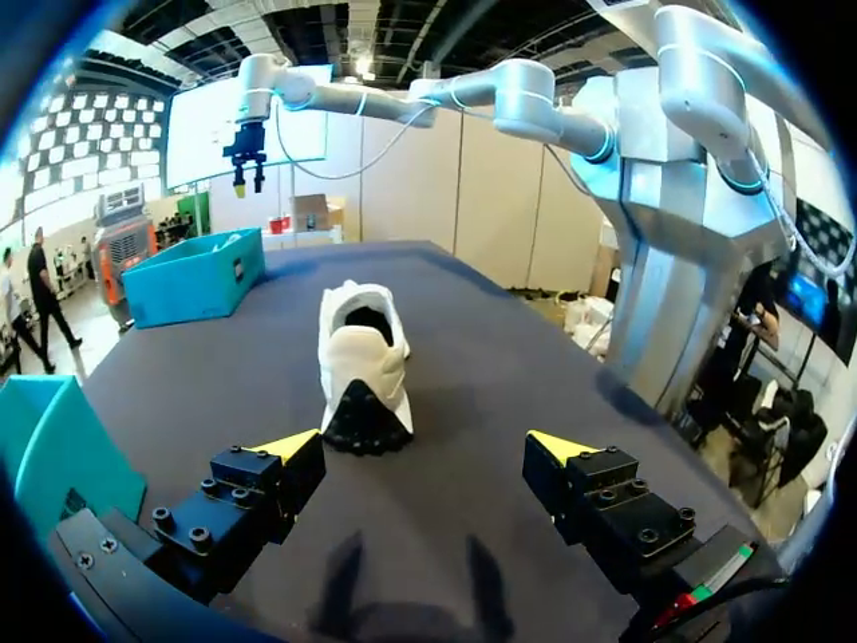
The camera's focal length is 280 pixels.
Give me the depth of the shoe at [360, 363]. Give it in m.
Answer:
0.221
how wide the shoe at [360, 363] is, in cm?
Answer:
7.6
